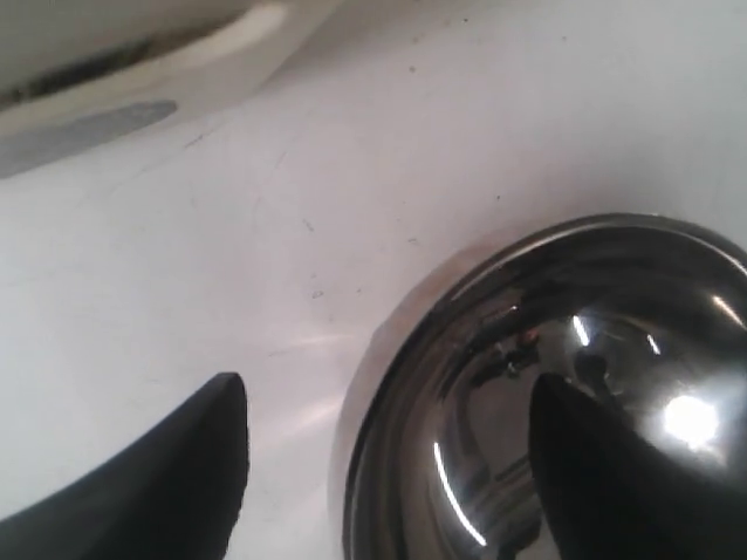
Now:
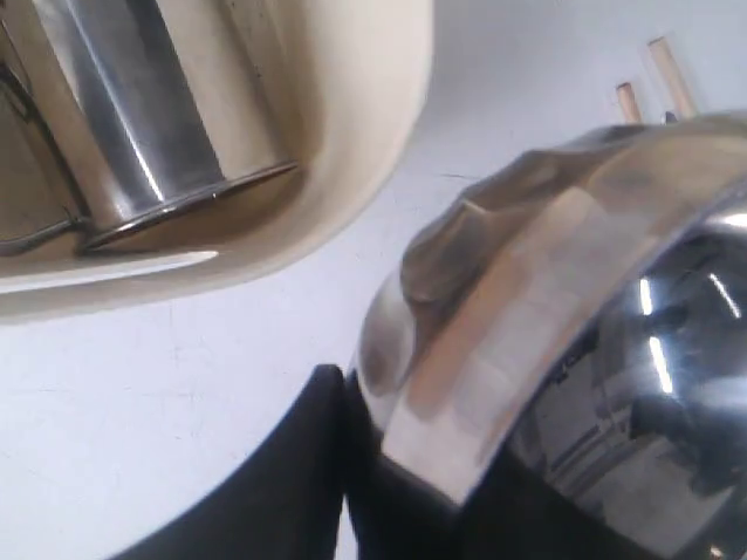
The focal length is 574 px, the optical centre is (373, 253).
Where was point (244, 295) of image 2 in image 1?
[320, 390]
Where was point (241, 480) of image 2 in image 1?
on the gripper
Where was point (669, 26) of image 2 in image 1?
out of view
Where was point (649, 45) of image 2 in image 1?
out of view
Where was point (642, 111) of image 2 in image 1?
out of view
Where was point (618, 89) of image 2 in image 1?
out of view
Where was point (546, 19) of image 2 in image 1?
out of view
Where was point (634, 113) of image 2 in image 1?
out of view
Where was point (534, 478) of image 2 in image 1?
on the gripper
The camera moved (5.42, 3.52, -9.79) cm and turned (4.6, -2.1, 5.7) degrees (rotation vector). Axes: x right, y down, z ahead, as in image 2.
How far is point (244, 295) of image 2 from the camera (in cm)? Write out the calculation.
Same point in image 1: (320, 390)
Lens distortion: small
Without the rotation = (320, 390) rotated by (-4.6, 2.1, -5.7) degrees = (357, 443)
Shift in y = 443 − 295 = 148 px
Pixels from centre = 443 − 253 = 190 px
Depth = (focal length × move down − pixels from centre × move ahead) / shift = (574 × 3.52 − 190 × (-9.79)) / 148 = (2020.48 − (-1860.1)) / 148 = 3880.58 / 148 = 26.2 cm
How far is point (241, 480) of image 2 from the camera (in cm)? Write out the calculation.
Same point in image 1: it moves with the camera, so can't triangulate
Depth ≈ 7.6 cm
